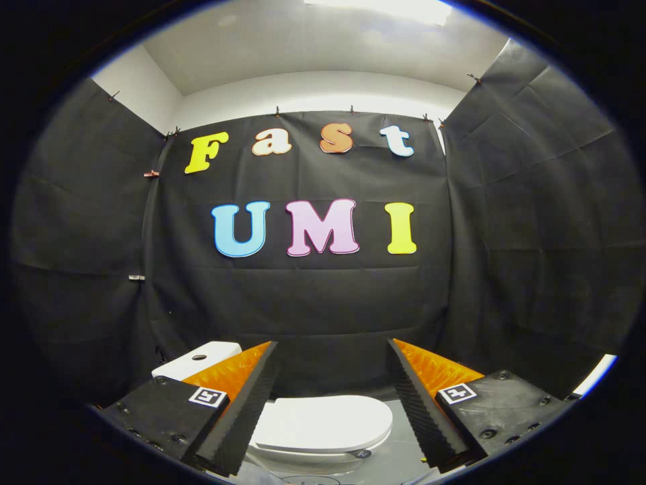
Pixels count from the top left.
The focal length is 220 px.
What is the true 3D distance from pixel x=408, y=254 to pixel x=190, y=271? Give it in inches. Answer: I'd say 44.3 inches.
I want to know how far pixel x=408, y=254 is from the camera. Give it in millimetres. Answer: Around 1090 millimetres.
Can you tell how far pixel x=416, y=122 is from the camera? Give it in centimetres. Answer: Approximately 143.8 centimetres.
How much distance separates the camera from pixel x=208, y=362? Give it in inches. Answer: Pixel x=208, y=362 sits about 17.6 inches away.
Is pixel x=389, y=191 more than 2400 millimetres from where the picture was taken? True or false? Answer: false
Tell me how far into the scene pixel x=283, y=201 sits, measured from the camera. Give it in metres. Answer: Estimated at 1.128 metres.
